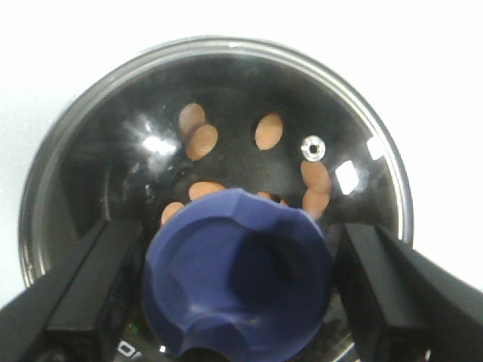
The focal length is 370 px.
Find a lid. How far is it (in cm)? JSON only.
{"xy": [201, 116], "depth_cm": 23.6}
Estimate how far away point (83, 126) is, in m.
0.15
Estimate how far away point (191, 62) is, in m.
0.16
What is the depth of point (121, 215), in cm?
22.9
